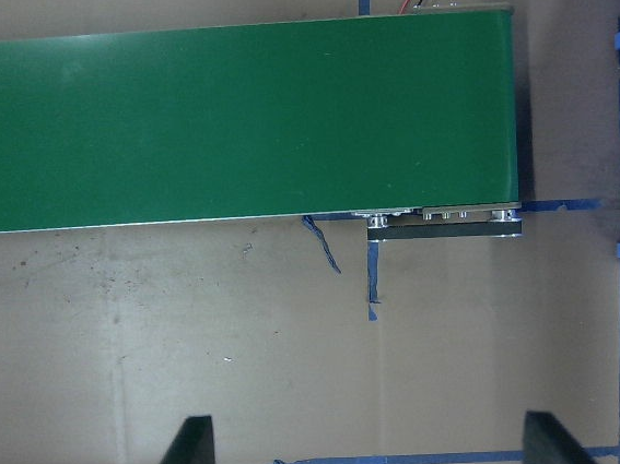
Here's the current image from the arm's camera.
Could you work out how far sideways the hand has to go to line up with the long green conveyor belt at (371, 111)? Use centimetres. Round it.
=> Right 2 cm.
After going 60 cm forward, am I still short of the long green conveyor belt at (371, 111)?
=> No.
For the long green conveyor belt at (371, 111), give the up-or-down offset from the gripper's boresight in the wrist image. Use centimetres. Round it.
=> Up 13 cm.
